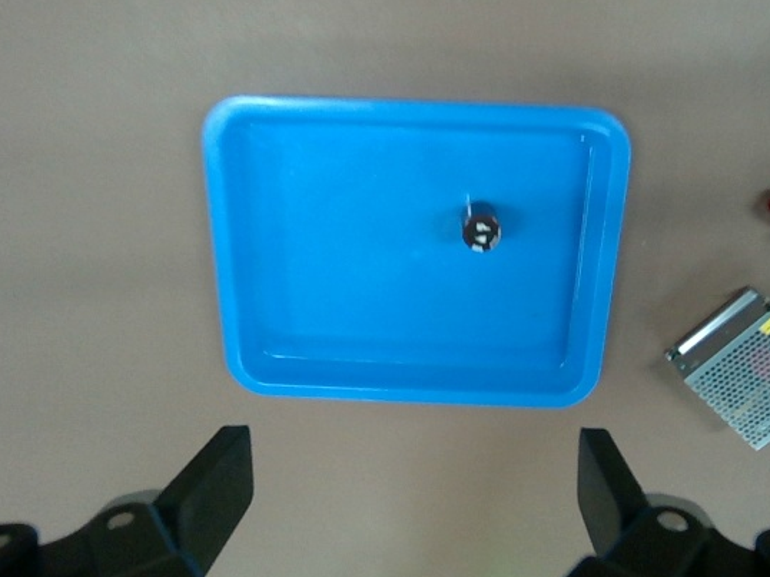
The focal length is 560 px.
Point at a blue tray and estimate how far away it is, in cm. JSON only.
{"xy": [357, 294], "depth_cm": 49.3}
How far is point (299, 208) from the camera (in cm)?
46.8
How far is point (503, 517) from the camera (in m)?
0.569
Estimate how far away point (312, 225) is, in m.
0.473
